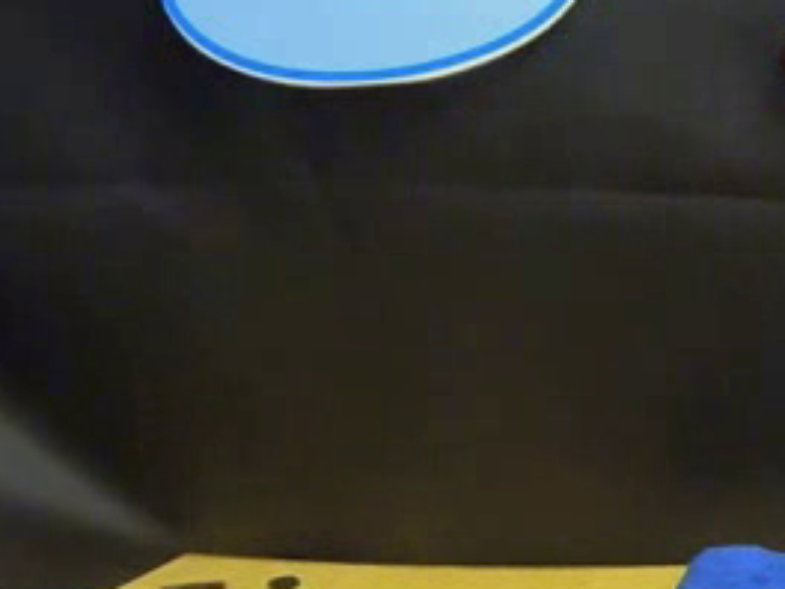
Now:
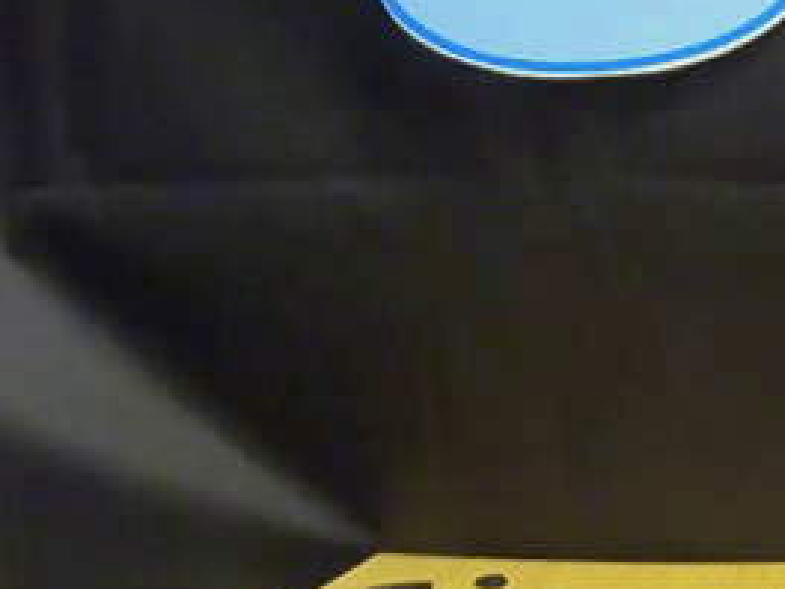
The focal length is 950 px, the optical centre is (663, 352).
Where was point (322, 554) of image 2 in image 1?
[127, 554]
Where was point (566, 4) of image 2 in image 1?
[340, 13]
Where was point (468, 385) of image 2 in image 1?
[251, 389]
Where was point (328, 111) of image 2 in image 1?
[121, 121]
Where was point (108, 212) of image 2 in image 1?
out of view
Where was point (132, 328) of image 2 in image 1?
out of view
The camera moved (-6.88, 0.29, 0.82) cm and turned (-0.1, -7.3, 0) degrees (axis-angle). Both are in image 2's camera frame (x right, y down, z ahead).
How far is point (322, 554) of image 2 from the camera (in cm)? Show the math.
Match in image 1: (127, 554)
Lens distortion: too large to triangulate
Estimated depth: about 65.9 cm
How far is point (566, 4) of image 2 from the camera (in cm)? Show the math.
Match in image 1: (340, 13)
Lens distortion: too large to triangulate
Estimated depth: about 54.5 cm
